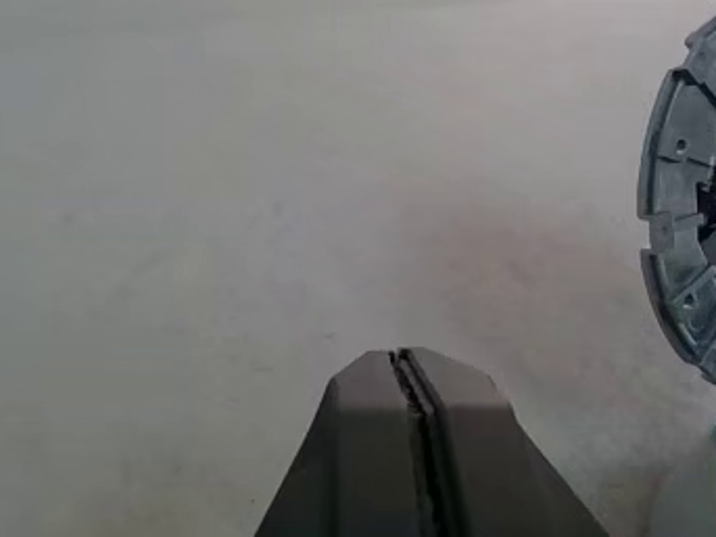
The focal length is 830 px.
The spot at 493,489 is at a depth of 68 mm.
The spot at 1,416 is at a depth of 149 mm.
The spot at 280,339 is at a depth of 192 mm.
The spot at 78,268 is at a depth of 186 mm.
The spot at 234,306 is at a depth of 194 mm.
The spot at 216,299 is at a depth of 194 mm.
